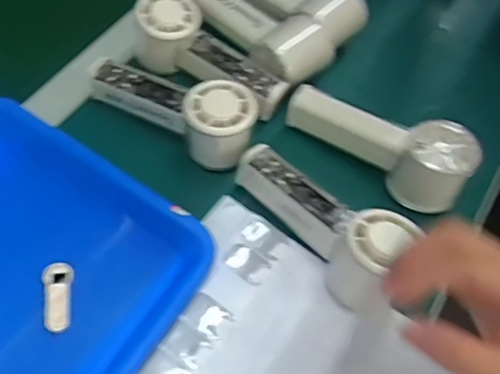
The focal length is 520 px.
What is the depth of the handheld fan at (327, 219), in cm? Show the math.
Edge pixels: (244, 155), (387, 270)
Actual span ≈ 14.4 cm
Apparent span = √((387 - 244)² + (270 - 155)²) = 184 px
Distance from the camera = focal length × actual span / apparent span = 520 × 14.4 / 184 = 40.7 cm
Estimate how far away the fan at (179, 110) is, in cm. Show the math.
Edge pixels: (98, 61), (242, 154)
Actual span ≈ 15.1 cm
Apparent span = √((242 - 98)² + (154 - 61)²) = 171 px
Distance from the camera = focal length × actual span / apparent span = 520 × 15.1 / 171 = 45.9 cm
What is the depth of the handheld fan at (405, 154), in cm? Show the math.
Edge pixels: (286, 115), (480, 165)
Actual span ≈ 17.2 cm
Apparent span = √((480 - 286)² + (165 - 115)²) = 200 px
Distance from the camera = focal length × actual span / apparent span = 520 × 17.2 / 200 = 44.7 cm
